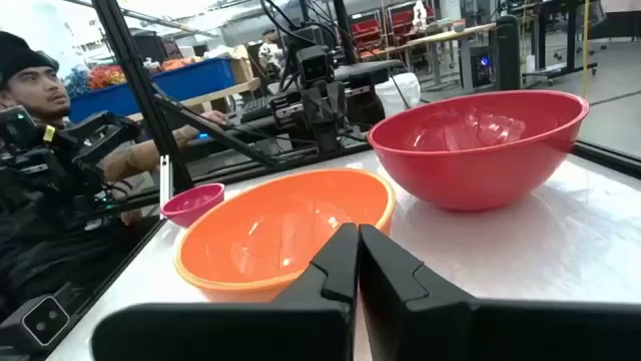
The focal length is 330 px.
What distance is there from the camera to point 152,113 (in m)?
0.610

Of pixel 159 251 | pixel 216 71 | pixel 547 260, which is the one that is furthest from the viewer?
pixel 216 71

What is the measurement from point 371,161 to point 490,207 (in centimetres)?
29.1

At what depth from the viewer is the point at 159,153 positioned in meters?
0.637

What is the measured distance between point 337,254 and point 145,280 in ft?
1.381

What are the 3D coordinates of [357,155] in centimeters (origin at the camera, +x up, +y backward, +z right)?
(5.6, -69.8, 7.8)

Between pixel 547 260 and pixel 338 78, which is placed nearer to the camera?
pixel 547 260

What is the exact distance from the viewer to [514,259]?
310 millimetres

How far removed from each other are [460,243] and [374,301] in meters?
0.305

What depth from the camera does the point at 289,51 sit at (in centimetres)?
59.5

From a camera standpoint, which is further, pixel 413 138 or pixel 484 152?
pixel 413 138

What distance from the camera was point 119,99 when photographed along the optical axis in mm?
1437

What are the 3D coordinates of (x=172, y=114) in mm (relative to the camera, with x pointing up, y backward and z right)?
(134, -643, -295)

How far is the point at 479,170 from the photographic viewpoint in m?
0.334

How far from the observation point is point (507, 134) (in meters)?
0.465

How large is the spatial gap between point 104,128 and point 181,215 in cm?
42.1

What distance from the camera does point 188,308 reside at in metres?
0.034
